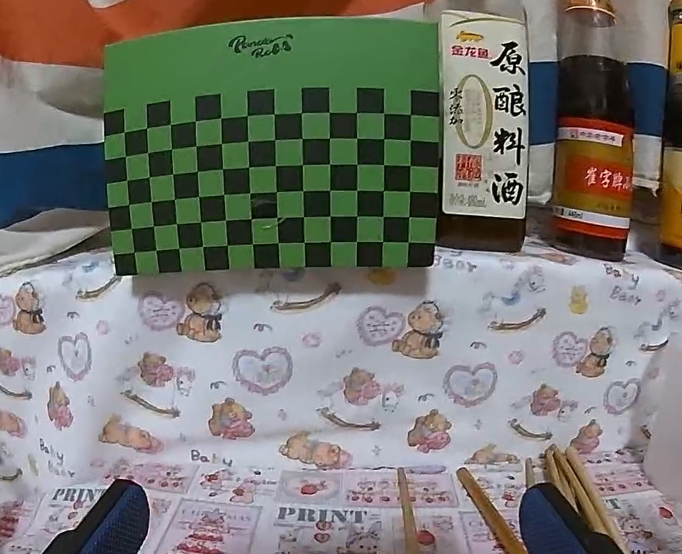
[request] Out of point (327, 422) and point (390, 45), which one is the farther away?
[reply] Point (327, 422).
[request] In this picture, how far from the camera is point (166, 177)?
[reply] 8.1 inches.
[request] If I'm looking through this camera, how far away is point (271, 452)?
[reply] 10.6 inches.
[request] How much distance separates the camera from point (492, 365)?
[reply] 10.3 inches.
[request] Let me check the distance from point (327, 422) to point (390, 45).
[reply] 8.7 inches.
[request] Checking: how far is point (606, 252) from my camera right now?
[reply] 10.9 inches.
